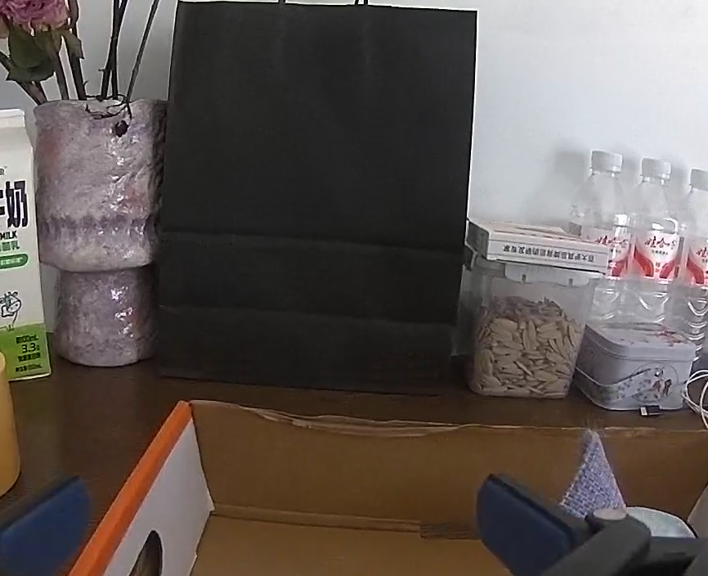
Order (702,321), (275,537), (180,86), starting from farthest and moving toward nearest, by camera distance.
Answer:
(702,321) > (180,86) > (275,537)

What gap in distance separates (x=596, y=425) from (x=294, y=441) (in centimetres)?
29.7

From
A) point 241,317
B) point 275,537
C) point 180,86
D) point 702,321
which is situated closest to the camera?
point 275,537

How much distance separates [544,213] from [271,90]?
0.31 m

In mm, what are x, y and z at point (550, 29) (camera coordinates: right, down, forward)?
(207, -266, 568)

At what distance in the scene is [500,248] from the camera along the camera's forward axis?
1.444 feet

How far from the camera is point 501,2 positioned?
56.1 cm

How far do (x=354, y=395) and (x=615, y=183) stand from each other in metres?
0.34

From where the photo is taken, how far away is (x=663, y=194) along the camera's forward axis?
586 mm

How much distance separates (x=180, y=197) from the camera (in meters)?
0.49

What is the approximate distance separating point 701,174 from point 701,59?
13.6 centimetres

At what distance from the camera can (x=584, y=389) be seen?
54.0 cm

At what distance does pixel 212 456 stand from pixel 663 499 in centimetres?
26.9

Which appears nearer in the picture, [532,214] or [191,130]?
[191,130]

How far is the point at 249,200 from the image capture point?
491 millimetres

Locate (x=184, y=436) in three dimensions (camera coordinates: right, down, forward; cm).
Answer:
(-8.3, 7.3, 28.8)

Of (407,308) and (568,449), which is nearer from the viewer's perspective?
(568,449)

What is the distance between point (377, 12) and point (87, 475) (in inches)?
16.14

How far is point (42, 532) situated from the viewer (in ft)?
0.33

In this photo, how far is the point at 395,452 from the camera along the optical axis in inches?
12.28

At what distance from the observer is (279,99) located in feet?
1.57

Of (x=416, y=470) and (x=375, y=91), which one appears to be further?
(x=375, y=91)

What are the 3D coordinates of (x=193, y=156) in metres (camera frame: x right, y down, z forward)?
(-0.130, -0.109, 0.482)
